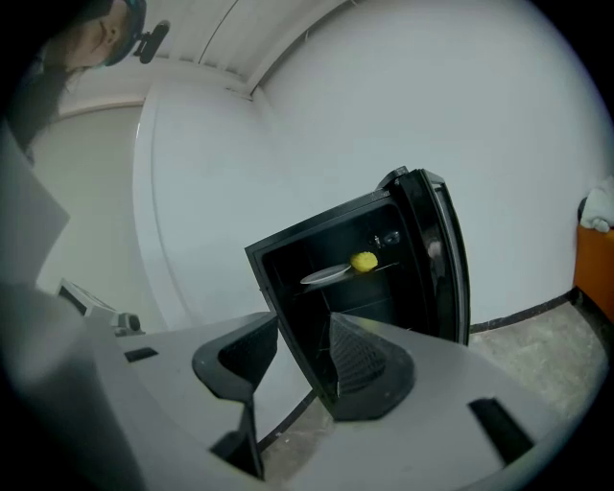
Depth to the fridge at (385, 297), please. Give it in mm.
Roughly 539 millimeters.
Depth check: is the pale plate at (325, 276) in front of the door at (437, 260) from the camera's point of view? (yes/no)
No
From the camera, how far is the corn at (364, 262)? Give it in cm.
It's about 33.6 centimeters away.
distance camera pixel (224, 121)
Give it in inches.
Looks like 32.4 inches.
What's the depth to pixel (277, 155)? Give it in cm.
It's about 107.3 centimeters away.
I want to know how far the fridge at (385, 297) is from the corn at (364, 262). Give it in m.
About 0.329 meters.
